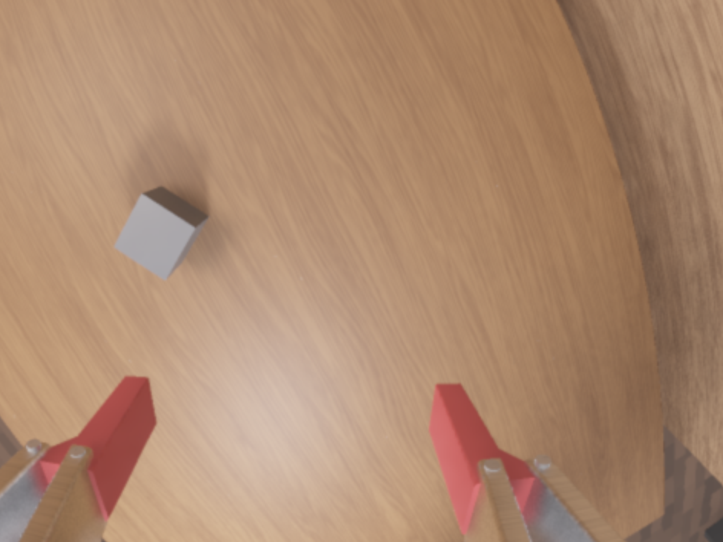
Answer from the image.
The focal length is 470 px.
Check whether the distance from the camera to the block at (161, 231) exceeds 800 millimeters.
No.
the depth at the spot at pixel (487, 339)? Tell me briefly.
I'd estimate 441 millimeters.
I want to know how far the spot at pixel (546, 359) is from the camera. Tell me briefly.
The camera is 455 millimeters from the spot at pixel (546, 359).
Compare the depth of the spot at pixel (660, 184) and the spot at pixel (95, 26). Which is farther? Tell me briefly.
The spot at pixel (660, 184) is the farther one.
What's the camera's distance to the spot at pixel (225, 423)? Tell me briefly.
I'd estimate 442 millimeters.
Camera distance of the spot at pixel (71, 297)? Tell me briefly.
It's roughly 390 millimeters from the lens.
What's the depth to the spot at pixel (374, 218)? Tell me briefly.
It's about 397 millimeters away.
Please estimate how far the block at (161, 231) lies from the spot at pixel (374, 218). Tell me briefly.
About 174 millimeters apart.
